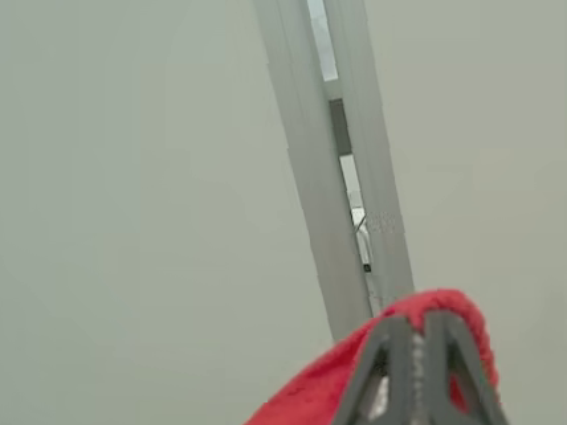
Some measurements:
The real-world distance between the spot at [158, 367] and the spot at [558, 176] is approximately 407 mm.
The spot at [39, 113] appears at a camera distance of 630 mm.
The spot at [13, 383] sits 713 mm from the camera.
distance from the spot at [13, 383] to the spot at [194, 197] is roughly 303 mm
Comparing the spot at [158, 367] and the spot at [558, 176], the smaller distance from the camera belongs to the spot at [558, 176].
From the viewpoint of this photo, the spot at [249, 364] is 604 mm away.
